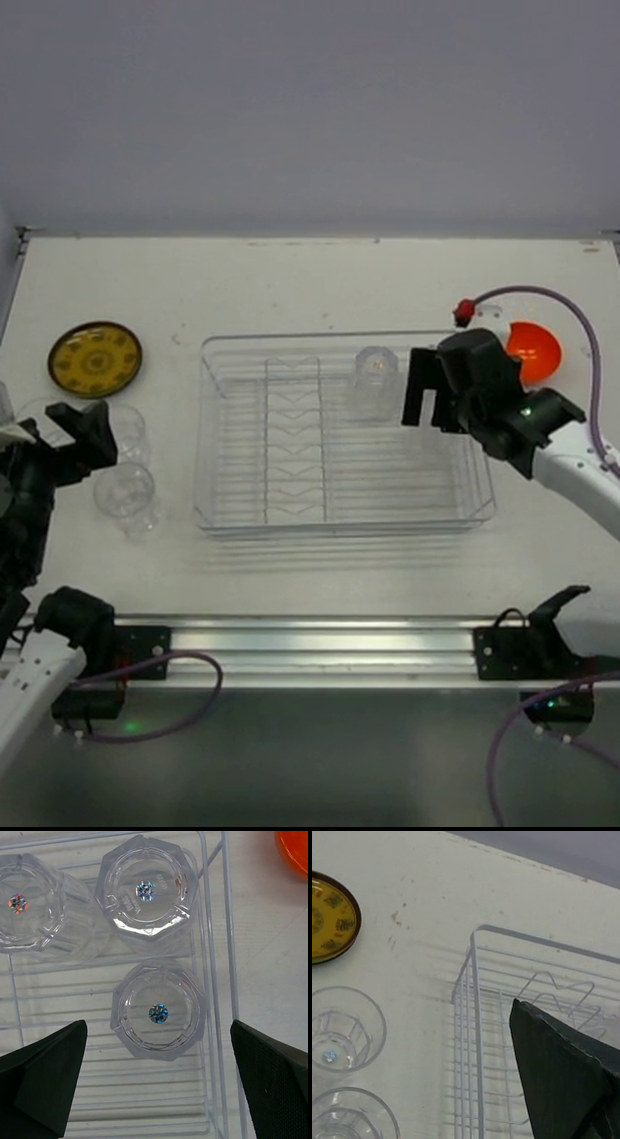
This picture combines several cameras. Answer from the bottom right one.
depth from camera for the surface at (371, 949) The surface at (371, 949) sits about 20 inches away.
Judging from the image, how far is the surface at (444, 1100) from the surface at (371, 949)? Around 8 inches.
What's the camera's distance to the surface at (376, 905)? The surface at (376, 905) sits about 21 inches away.
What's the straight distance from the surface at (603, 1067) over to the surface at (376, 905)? Straight line: 19 inches.
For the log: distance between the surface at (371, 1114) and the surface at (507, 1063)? I'd say 7 inches.
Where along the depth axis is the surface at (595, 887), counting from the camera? 31 inches.
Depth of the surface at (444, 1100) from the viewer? 17 inches.
